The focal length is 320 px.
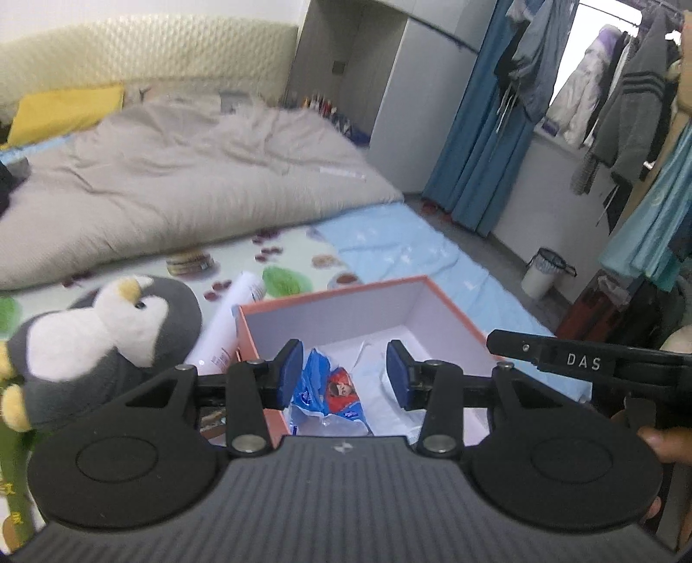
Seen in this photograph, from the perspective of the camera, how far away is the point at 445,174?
91.62 inches

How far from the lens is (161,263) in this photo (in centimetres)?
53.4

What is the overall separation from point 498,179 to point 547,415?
229.5 cm

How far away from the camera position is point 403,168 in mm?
2188

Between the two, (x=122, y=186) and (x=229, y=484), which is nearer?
(x=229, y=484)

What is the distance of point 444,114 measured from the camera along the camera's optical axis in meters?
2.037

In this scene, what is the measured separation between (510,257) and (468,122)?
1.040 meters

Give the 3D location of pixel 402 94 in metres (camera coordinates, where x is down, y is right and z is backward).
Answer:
(-1.071, 0.341, -1.721)

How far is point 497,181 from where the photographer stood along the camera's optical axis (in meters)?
2.018

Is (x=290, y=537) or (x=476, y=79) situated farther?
(x=476, y=79)

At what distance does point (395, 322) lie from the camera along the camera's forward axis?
21.79 inches

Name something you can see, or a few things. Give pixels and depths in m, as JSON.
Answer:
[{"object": "packet", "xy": [333, 399], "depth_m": 0.397}, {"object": "box", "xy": [389, 299], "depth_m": 0.503}]

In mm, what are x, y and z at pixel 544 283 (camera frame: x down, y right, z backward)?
(74, 1280, -1798)

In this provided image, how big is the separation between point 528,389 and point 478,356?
38.9 cm

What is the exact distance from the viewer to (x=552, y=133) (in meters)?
1.252

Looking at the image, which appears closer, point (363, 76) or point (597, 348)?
point (597, 348)

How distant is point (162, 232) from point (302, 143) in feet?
2.319

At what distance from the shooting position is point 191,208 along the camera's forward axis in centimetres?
56.6
